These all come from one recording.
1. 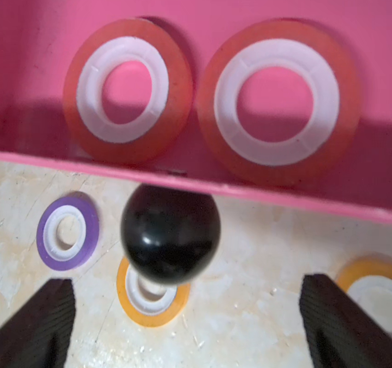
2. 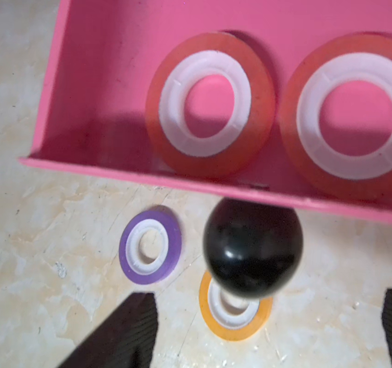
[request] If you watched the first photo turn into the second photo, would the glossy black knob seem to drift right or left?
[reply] right
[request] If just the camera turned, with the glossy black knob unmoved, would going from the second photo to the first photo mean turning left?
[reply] no
